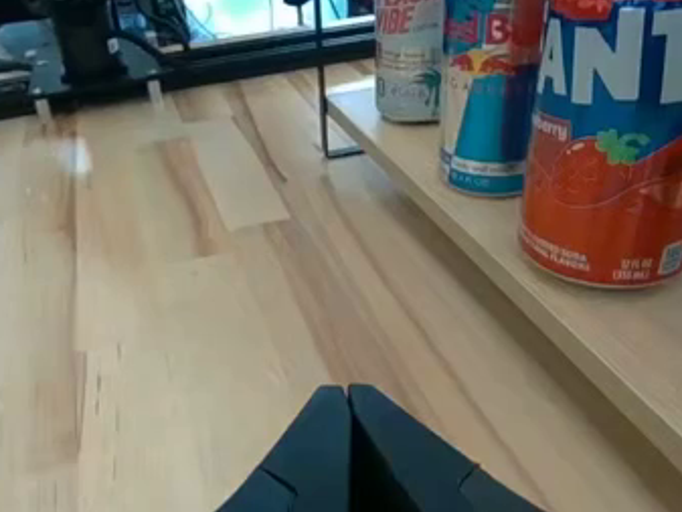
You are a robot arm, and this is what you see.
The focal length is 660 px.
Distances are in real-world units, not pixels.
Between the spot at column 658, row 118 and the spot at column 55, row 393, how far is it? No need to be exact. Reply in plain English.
Straight-line distance, the spot at column 55, row 393 to the spot at column 658, row 118: 26 centimeters.
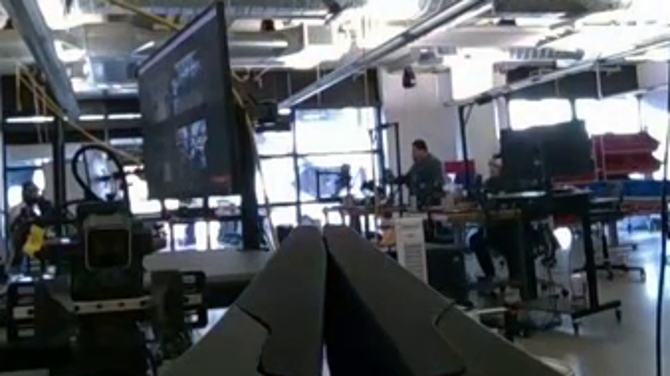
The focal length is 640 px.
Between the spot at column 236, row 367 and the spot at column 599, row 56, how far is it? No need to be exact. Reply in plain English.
Straight-line distance, the spot at column 599, row 56 to the spot at column 236, row 367: 618 centimeters.
